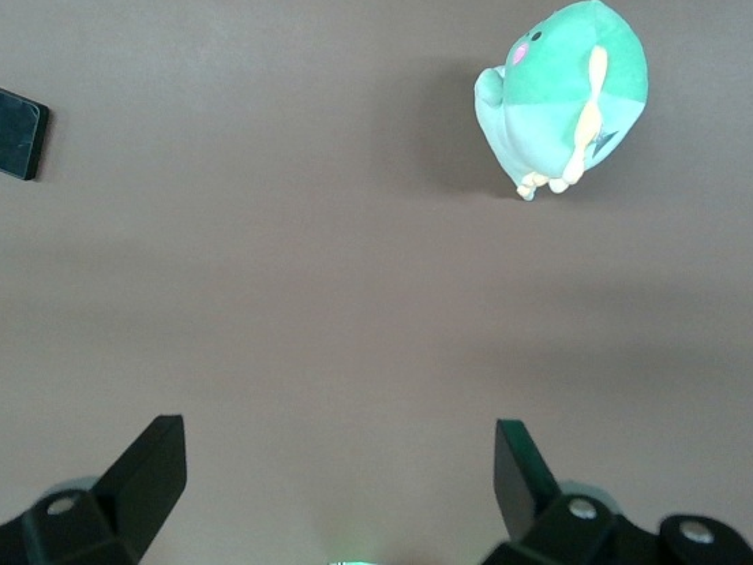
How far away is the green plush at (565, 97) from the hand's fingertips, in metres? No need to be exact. Something like 0.30 metres.
